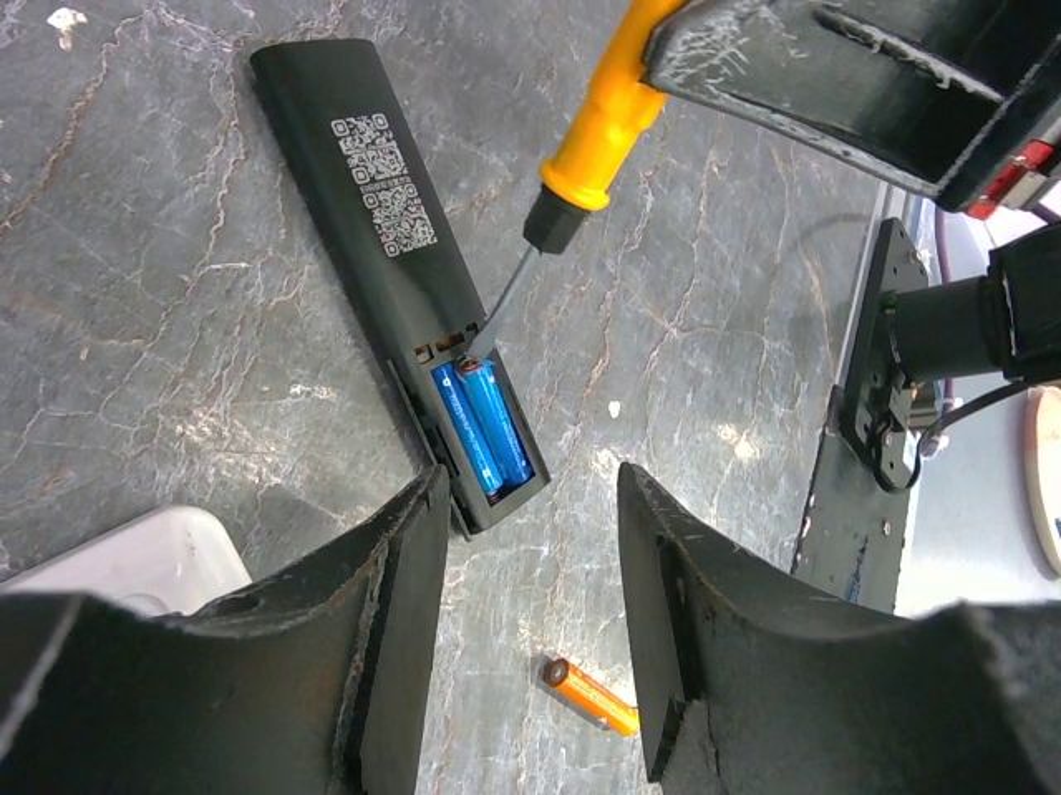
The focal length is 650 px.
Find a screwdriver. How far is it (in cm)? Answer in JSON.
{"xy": [620, 108], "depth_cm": 14.2}
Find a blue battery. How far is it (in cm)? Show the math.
Pixel: (473, 371)
Opposite edges: (470, 358), (519, 484)
Apparent size = √((519 − 470)² + (484 − 358)²) = 135 px
Actual size ≈ 4.4 cm
Depth = focal length × actual size ÷ apparent size = 650 × 4.4 ÷ 135 = 21.2 cm
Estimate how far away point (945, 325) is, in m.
0.399
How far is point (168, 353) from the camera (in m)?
0.158
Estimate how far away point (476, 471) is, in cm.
19.9
